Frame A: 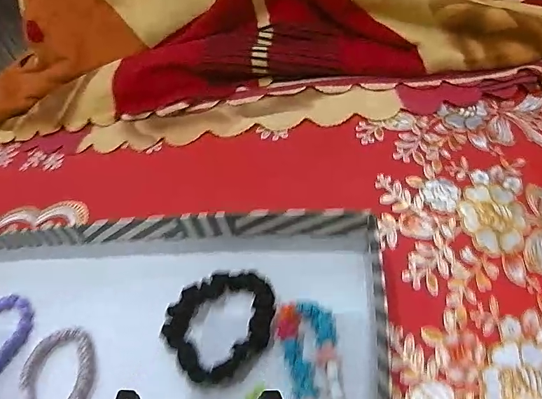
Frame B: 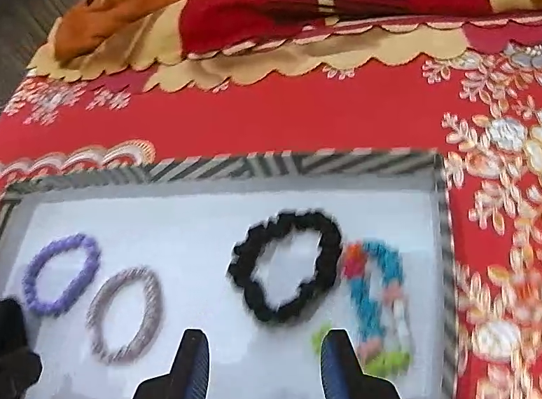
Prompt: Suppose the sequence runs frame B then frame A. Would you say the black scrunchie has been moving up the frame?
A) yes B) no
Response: B

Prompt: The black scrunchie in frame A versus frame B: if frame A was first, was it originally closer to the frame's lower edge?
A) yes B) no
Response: A

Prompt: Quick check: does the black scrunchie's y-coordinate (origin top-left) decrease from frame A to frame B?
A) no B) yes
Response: B

